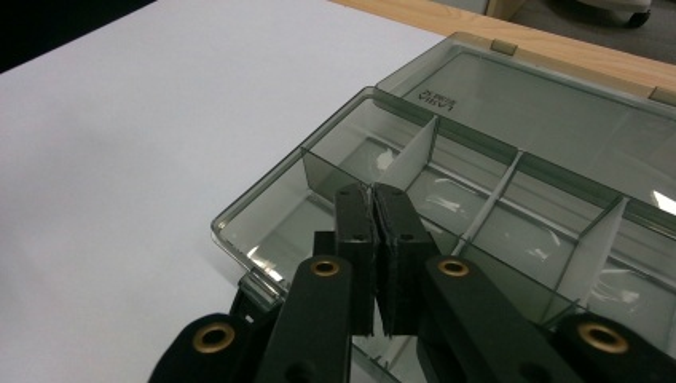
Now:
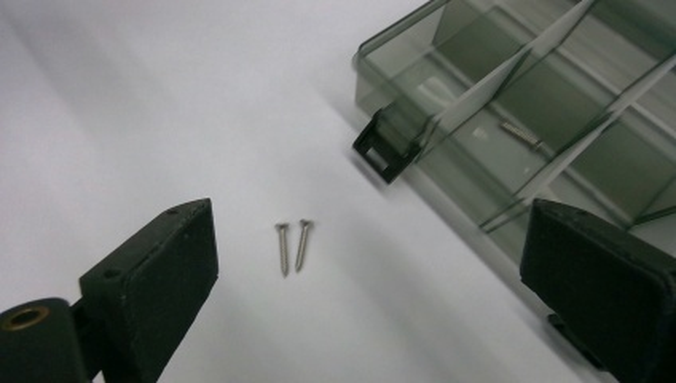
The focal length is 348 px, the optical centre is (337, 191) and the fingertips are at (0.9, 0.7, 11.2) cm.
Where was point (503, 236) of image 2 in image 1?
out of view
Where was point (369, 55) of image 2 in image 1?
[229, 224]
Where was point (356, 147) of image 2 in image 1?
[234, 313]
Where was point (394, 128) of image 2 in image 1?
[257, 295]
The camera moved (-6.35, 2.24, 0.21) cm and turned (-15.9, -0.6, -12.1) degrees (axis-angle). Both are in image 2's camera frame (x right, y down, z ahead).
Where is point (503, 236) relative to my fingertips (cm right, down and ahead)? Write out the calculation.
In image 1: out of view, so can't triangulate
Depth ≈ 15.4 cm
Right of the camera = (x - centre x) · depth / focal length = (503 - 337) · 15.4 / 348 = 7.3 cm
Down from the camera = (y - centre y) · depth / focal length = (236 - 191) · 15.4 / 348 = 2.0 cm
From the fingertips = (right, down, depth) - fingertips = (7.3, 2.0, 15.4) - (0.9, 0.7, 11.2) = (6.4, 1.3, 4.2) cm
Would closing now pinch that exact spot? no
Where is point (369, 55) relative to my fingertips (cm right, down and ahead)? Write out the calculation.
In image 1: (229, 224)
Lens distortion: small
Corrected for the turn = (229, 224) rotated by (15.9, 0.6, 12.1) degrees = (236, 104)
Disparity in x = 236 - 369 = -133 px
Pixels from centre = 236 - 337 = -101 px
Depth = (focal length · move right - pixels from centre · move ahead) / disparity = (348 · (-6.35) - (-101) · 0.21) / (-133) = (-2209.8 - (-21.21)) / (-133) = -2188.59 / (-133) = 16.5 cm
Right of the camera = (x - centre x) · depth / focal length = (369 - 337) · 16.5 / 348 = 1.5 cm
Down from the camera = (y - centre y) · depth / focal length = (55 - 191) · 16.5 / 348 = -6.4 cm
From the fingertips = (right, down, depth) - fingertips = (1.5, -6.4, 16.5) - (0.9, 0.7, 11.2) = (0.6, -7.1, 5.3) cm
Would closing now pinch that exact spot? no
